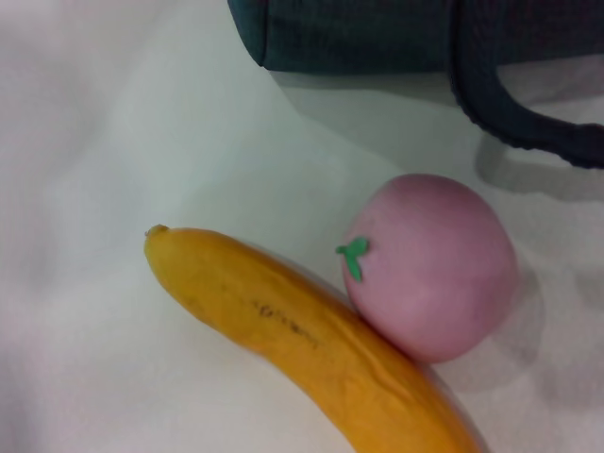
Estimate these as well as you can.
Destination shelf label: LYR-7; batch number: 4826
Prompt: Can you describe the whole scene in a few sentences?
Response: A yellow-orange banana-shaped object with a few dark marks lies on a pale surface, touching a rounded pink object that has a small green leaf-like piece on it. At the top edge, part of a dark fabric item with a dark strap or handle is visible.

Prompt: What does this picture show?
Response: It shows a banana-like object and a round pink object with a green detail on a whitish surface, near a dark fabric item with a strap.

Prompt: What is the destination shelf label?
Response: The destination shelf label is LYR-7.

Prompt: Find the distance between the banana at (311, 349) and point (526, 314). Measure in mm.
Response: 89

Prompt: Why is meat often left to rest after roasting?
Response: Resting helps the meat hold on to its juices when it is carved.

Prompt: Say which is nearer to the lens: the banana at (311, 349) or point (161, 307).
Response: banana at (311, 349)

